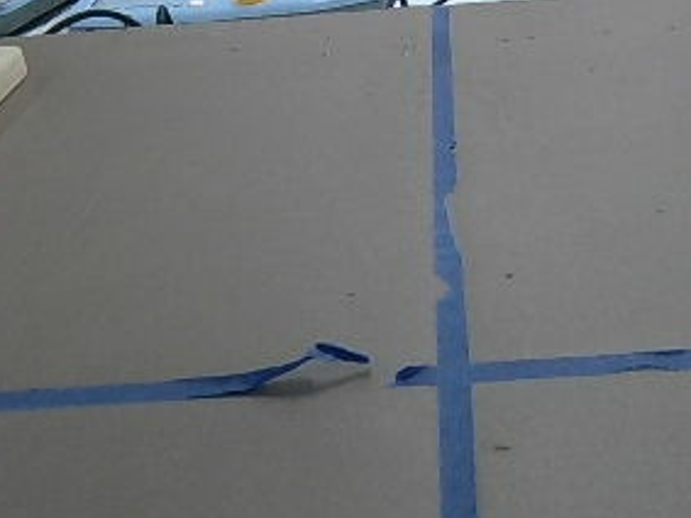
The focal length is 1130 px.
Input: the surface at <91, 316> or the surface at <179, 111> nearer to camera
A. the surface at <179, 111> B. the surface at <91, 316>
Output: B
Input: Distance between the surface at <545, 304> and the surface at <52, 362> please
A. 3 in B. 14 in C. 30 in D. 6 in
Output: D
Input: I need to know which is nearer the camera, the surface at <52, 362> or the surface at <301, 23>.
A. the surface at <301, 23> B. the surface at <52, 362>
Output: B
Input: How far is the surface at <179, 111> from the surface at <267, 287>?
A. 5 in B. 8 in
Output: B
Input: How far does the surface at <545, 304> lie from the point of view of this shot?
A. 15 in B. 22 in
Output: A
